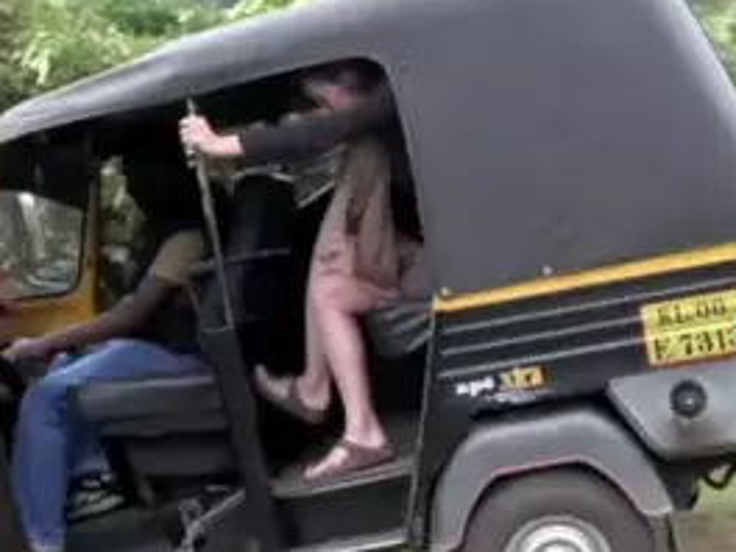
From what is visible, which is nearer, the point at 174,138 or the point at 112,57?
the point at 174,138

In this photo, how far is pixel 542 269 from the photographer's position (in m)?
5.52

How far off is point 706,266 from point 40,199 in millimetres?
2576

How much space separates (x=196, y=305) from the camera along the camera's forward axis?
6.27 meters

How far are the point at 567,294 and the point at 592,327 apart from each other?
123 millimetres

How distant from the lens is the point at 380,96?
19.1ft

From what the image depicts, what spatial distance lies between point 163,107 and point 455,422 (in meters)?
1.39

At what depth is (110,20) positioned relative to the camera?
40.8ft

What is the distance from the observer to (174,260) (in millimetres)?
6472

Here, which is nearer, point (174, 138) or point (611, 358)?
point (611, 358)

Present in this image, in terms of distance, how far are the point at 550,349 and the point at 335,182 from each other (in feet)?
3.69

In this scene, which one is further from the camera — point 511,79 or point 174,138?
point 174,138

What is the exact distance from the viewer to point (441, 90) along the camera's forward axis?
18.6ft

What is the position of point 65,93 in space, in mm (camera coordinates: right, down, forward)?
(-987, -596, 6087)

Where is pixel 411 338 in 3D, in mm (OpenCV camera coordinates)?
(138, 201, 5963)

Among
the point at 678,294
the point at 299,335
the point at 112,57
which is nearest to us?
the point at 678,294

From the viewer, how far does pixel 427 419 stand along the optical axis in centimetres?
561

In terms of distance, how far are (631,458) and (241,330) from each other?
145 cm

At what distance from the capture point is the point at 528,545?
5611 mm

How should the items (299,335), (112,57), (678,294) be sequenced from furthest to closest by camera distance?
(112,57)
(299,335)
(678,294)

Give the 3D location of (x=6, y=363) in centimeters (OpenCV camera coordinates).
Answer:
(-126, 31, 649)

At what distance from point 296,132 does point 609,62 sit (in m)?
0.97

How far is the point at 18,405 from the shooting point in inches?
252
